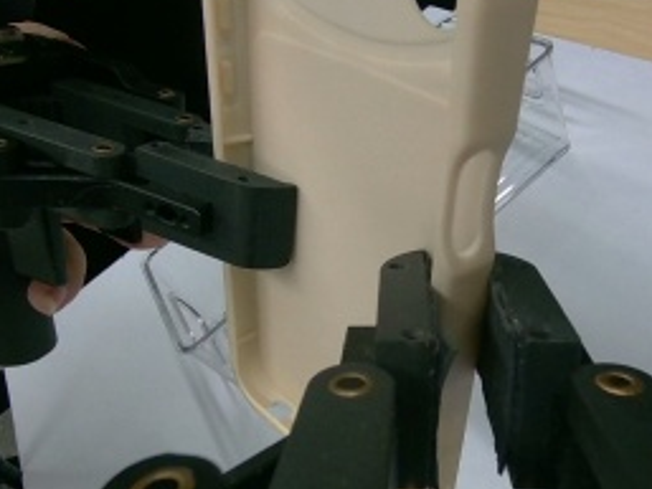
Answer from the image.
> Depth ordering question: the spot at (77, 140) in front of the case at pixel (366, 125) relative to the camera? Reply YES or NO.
NO
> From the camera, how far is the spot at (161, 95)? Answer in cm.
Approximately 18.1 cm.
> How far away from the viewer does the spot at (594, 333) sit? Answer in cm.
Estimated at 25.2 cm.
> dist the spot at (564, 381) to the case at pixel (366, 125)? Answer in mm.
Straight line: 54 mm.
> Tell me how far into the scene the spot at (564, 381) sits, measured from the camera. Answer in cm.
Its depth is about 7.0 cm.
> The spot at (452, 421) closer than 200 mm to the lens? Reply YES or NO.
YES
